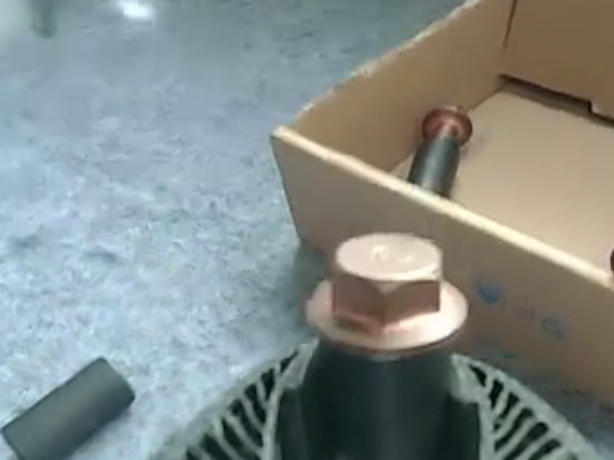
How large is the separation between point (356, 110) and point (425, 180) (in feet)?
0.121

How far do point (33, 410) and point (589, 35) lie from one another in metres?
0.247

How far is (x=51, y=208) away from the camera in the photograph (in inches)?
14.04

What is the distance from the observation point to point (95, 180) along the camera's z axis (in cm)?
36.7

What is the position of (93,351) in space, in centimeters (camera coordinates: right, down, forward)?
(-7.0, 4.0, 28.8)

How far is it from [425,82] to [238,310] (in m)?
0.118

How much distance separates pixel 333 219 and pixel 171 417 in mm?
81

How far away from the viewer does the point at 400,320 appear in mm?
102

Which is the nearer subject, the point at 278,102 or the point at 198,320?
the point at 198,320

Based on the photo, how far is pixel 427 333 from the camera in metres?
0.102

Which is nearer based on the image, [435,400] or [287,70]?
[435,400]

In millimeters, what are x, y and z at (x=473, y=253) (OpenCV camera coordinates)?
(48, 7, 234)

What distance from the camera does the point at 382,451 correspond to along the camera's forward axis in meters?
0.109

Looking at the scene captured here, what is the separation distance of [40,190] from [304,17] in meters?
0.174

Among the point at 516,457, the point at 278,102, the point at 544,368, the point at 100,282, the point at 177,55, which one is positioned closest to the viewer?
the point at 516,457

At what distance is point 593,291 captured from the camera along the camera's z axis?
0.674ft

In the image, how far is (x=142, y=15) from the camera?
494mm

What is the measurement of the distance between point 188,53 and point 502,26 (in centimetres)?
17.6

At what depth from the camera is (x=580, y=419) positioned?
22.8 cm

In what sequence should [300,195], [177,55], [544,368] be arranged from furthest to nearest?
1. [177,55]
2. [300,195]
3. [544,368]

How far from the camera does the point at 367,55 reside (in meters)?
0.414

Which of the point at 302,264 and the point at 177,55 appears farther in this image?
the point at 177,55

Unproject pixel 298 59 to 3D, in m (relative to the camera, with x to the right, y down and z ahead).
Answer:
(-0.004, -0.088, 0.424)
